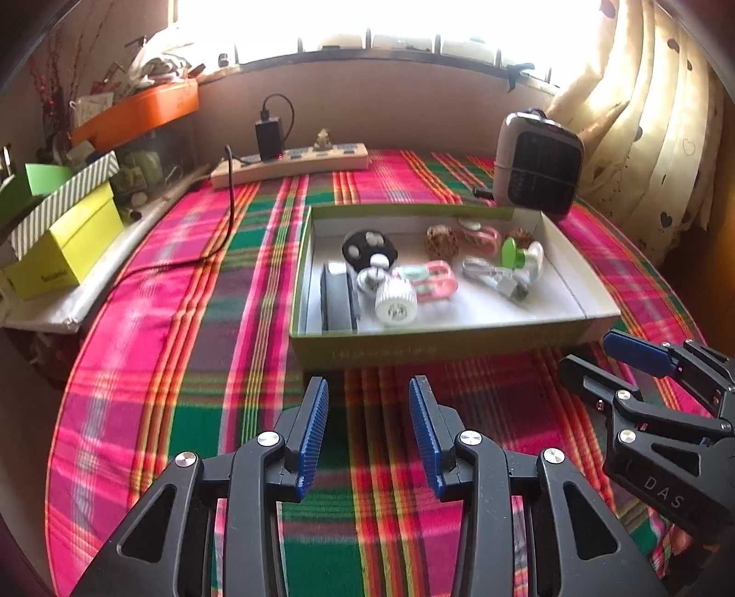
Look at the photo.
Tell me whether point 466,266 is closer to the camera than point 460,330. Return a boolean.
false
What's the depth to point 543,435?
13.6 centimeters
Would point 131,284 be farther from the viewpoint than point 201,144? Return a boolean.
false
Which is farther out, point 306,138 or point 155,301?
point 306,138
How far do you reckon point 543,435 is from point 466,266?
14.8 centimeters
